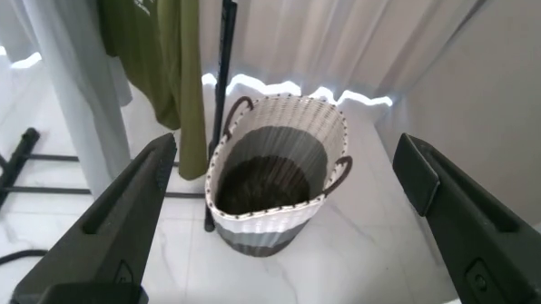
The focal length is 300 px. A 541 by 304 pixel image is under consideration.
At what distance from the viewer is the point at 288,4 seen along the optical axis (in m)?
1.335

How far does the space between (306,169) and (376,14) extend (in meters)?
0.861

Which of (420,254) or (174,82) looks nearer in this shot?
(174,82)

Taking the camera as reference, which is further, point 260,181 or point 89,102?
point 260,181

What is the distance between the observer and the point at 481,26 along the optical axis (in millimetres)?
1178

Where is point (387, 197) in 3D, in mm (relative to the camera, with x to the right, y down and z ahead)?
(537, 209, 1358)

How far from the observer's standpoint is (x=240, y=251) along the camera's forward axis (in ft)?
3.412

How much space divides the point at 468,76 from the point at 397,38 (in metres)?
0.467

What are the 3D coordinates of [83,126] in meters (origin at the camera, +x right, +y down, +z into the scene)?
(-0.400, -0.054, 0.615)

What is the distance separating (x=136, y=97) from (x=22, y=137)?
480 mm

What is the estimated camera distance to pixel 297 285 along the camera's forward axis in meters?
1.035

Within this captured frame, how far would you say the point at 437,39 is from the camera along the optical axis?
4.837ft

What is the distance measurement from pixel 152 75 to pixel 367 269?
1005 mm

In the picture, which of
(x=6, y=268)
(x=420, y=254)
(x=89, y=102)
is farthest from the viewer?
(x=420, y=254)

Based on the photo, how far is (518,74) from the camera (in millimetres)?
994

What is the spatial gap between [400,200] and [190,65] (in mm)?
1164

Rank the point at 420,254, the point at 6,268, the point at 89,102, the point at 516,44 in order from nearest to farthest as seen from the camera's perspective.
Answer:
the point at 89,102, the point at 6,268, the point at 516,44, the point at 420,254

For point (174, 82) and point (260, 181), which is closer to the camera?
point (174, 82)

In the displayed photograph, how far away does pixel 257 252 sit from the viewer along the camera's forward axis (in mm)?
996

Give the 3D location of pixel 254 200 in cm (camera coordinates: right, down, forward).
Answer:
(-6.5, 19.6, 119.8)

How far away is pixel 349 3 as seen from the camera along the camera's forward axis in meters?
1.358

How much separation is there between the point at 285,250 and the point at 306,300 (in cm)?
18.2

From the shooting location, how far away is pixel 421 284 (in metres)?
1.131
